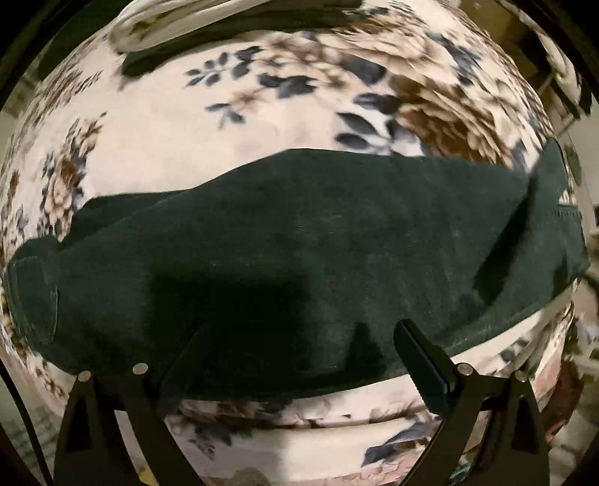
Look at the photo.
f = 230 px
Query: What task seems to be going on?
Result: Folding laundry
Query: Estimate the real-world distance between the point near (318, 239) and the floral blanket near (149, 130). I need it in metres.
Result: 0.239 m
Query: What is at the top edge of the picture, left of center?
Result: It is a folded pile of fabric, with a light piece on top of a dark one.
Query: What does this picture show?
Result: A dark pair of folded jeans lies across a cream floral-patterned cloth, with black gripper fingers reaching in from the bottom.
